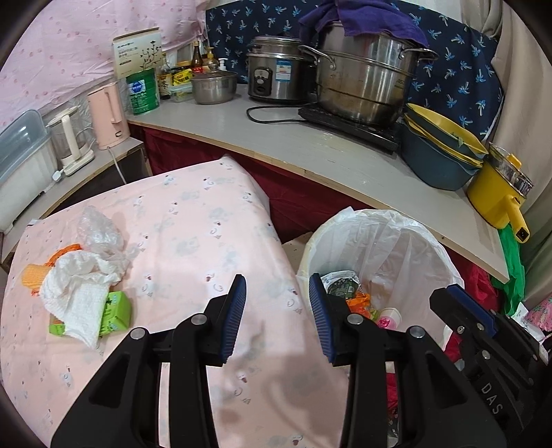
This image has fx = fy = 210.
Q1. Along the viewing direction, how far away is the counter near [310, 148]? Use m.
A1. Estimated at 0.434 meters.

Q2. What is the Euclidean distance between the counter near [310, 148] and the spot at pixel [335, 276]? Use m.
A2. They're about 0.270 meters apart.

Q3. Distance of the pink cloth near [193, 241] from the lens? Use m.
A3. It's roughly 0.284 meters from the lens.

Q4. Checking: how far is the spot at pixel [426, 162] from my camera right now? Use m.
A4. Close to 0.359 meters.

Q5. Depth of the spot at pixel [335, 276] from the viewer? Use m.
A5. Approximately 0.368 meters.

